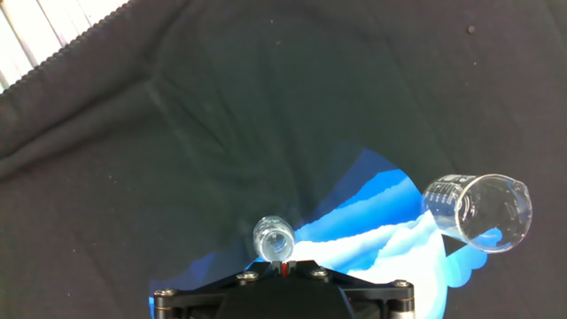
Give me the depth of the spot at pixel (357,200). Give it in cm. 49.7 centimetres
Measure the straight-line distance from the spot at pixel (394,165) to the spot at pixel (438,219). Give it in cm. 8.2 centimetres
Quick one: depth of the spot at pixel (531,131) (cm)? 51.9 centimetres
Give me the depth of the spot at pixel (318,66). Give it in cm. 49.2 centimetres
